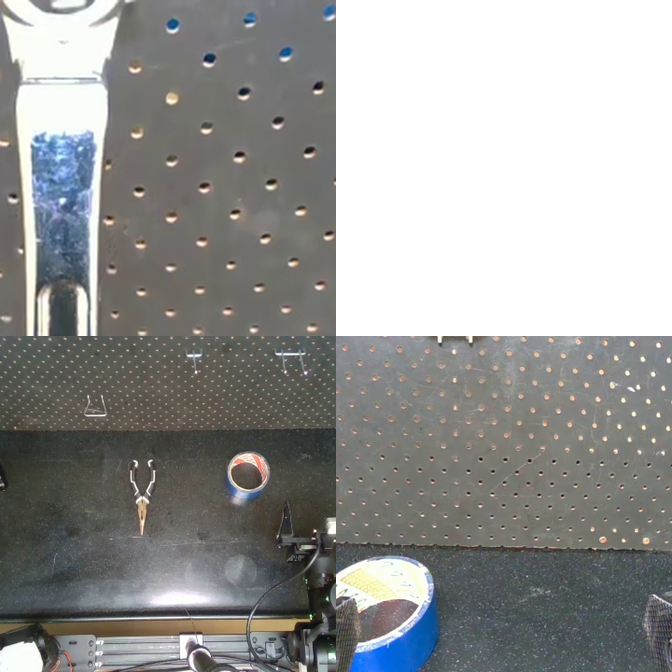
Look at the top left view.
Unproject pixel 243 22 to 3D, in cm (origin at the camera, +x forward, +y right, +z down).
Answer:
(21.0, 2.4, -4.9)

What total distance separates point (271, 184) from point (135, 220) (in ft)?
0.18

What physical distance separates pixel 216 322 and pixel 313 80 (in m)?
0.12

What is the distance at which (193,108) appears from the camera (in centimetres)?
22.3

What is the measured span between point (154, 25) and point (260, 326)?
150 millimetres

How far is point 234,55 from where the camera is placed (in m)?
0.21

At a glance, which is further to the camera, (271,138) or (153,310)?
(153,310)

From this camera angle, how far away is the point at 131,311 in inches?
10.50

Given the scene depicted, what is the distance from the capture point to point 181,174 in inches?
9.26

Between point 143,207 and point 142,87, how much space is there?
0.170ft

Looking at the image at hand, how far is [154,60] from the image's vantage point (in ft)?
0.70

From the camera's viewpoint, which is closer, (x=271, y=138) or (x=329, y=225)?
(x=271, y=138)

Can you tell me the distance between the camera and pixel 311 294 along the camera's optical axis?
27.1 centimetres

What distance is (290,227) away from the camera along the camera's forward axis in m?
0.25

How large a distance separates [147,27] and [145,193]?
0.218 feet

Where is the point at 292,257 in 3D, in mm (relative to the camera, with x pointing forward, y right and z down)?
(260, 52, 39)

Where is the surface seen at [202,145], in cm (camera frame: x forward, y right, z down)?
(23.0, 1.2, -0.8)

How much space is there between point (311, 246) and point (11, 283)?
0.13m

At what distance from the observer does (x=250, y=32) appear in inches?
8.33

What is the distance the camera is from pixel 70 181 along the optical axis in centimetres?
8.0
